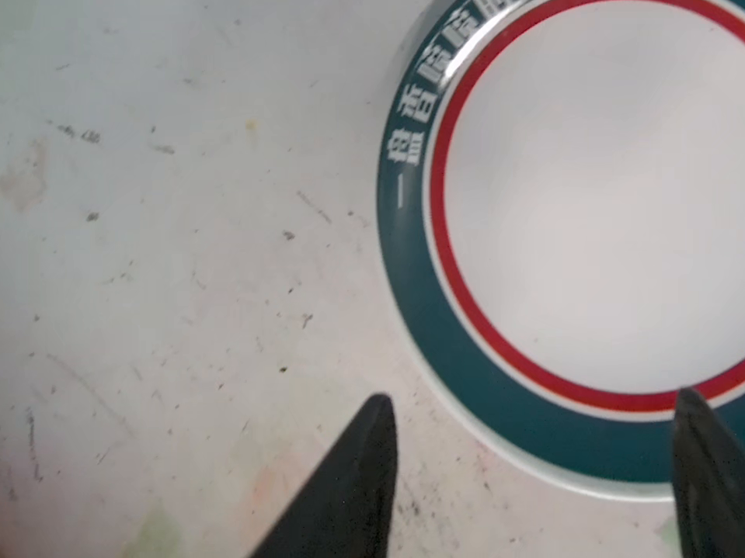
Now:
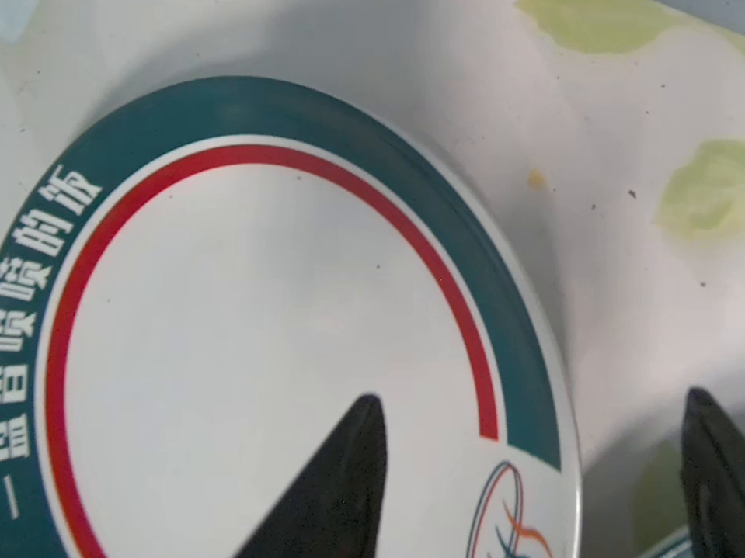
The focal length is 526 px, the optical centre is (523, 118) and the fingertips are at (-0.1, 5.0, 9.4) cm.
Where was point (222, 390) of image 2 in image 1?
[586, 166]
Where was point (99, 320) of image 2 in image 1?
[506, 81]
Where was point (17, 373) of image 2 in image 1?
[429, 99]
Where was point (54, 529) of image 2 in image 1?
[423, 227]
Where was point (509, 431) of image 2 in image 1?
out of view
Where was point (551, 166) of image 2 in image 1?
out of view
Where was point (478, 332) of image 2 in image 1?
out of view
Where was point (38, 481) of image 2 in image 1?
[419, 186]
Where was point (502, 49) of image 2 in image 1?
out of view
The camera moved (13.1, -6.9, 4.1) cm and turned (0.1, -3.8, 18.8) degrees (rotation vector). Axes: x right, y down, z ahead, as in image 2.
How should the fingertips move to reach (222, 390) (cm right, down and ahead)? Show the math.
Same point in image 1: (586, 166)
Lens distortion: small
Without the rotation = (586, 166) rotated by (-0.1, 3.8, -18.8) degrees = (634, 139)
Parallax in x = 634 - 222 = 412 px
Pixels from centre = 634 - 523 = 111 px
Depth = (focal length · move right - pixels from centre · move ahead) / parallax = (526 · 13.1 - 111 · 4.1) / 412 = (6890.6 - 455.1) / 412 = 6435.5 / 412 = 15.6 cm
Right of the camera ≈ -9.0 cm
Down from the camera ≈ 7.6 cm
Offset = (right, down, depth) - fingertips = (-9.0, 7.6, 15.6) - (-0.1, 5.0, 9.4) = (-8.9, 2.6, 6.2) cm
Between the fingers? no
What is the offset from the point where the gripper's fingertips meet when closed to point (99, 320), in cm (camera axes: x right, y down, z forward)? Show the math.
Same point in image 1: (506, 81)
Lens distortion: small
Without the rotation = (506, 81) rotated by (-0.1, 3.8, -18.8) degrees = (529, 84)
Parallax in x = 529 - 99 = 430 px
Pixels from centre = 529 - 523 = 6 px
Depth = (focal length · move right - pixels from centre · move ahead) / parallax = (526 · 13.1 - 6 · 4.1) / 430 = (6890.6 - 24.6) / 430 = 6866 / 430 = 16.0 cm
Right of the camera ≈ -13.0 cm
Down from the camera ≈ 5.7 cm
Offset = (right, down, depth) - fingertips = (-13.0, 5.7, 16.0) - (-0.1, 5.0, 9.4) = (-12.9, 0.7, 6.6) cm
Between the fingers? no
